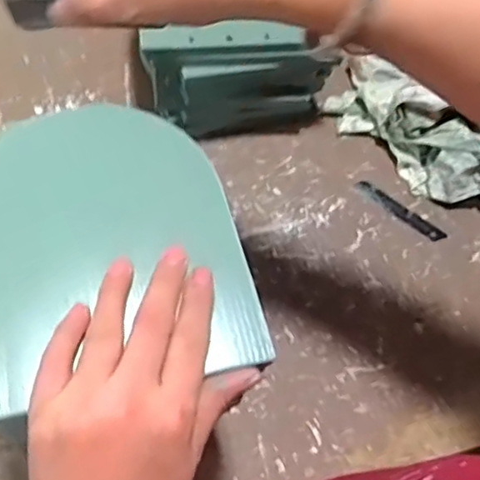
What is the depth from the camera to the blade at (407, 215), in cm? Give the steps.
Edge pixels: (357, 183), (443, 240)
Real size across the line of sight ≈ 10.3 cm
Size in pixels = √((443 − 357)² + (240 − 183)²) = 103 px
Focal length ≈ 610 px
Distance from the camera = focal length × real size / size in pixels = 610 × 10.3 / 103 = 61.0 cm
